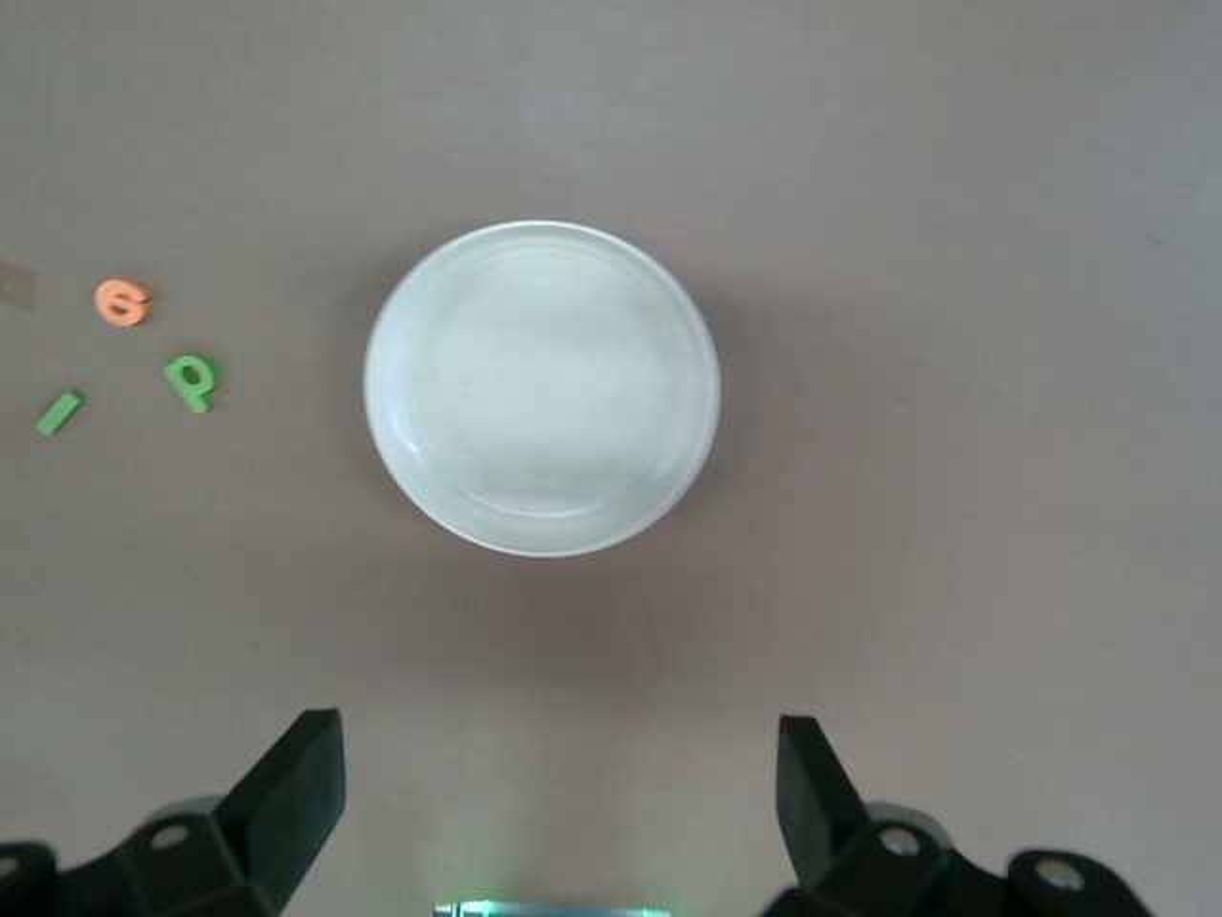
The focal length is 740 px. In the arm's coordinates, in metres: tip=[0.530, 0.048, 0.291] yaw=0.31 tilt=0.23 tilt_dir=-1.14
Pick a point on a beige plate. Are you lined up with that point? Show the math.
Beige plate: pixel (543, 390)
Spot straight below the gripper: (578, 395)
Error right in the picture ≈ -0.021 m
Error up in the picture ≈ 0.004 m
Picture right, in the arm's axes = (cos(yaw), sin(yaw)) = (cos(0.31), sin(0.31)) = (0.952, 0.305)
Picture up, in the arm's axes = (-sin(yaw), cos(yaw)) = (-0.305, 0.952)
Move = error right × picture right + error up × picture up = -0.021 × (0.952, 0.305) + 0.004 × (-0.305, 0.952) = (-0.021, -0.003) m
Goal = tip + move = (0.530, 0.048) + (-0.021, -0.003) = (0.509, 0.045) m
Length of the move = √((-0.021)² + (-0.003)²) = 0.021 m
Lined up (within 0.02 m)? 0.021 ≥ 0.02, so no
